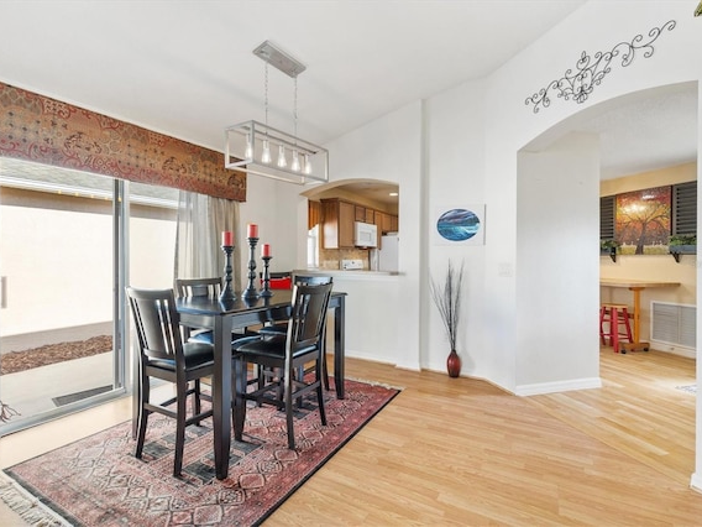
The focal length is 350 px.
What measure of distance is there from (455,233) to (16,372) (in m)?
4.01

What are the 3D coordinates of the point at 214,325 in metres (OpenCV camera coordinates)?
(-0.78, 0.35, 1.97)

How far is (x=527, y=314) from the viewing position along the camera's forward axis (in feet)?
10.7

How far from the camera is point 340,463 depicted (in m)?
2.11

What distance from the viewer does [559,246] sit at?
3.35 meters

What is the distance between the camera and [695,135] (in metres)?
3.78

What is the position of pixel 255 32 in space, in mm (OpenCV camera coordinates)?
(-651, -1560, 2358)

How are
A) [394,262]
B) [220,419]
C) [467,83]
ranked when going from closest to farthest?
[220,419] → [467,83] → [394,262]

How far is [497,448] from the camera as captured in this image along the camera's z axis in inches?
91.1

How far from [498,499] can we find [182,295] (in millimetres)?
2634

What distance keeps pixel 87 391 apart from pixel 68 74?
2499 millimetres

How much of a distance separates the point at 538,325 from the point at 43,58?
4253mm

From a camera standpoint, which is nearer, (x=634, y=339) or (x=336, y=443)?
(x=336, y=443)

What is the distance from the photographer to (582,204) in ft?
11.2

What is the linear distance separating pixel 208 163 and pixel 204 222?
61cm

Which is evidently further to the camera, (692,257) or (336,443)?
(692,257)

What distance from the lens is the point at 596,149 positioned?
3459 millimetres

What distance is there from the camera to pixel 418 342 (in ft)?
12.8

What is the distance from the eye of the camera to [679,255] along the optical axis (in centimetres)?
468

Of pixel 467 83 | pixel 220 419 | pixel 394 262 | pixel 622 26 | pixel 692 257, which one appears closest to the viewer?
pixel 220 419

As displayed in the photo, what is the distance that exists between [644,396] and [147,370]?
13.2 feet

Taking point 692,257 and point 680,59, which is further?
point 692,257

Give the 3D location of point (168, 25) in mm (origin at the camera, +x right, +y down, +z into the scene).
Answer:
(-1135, -1478, 2145)
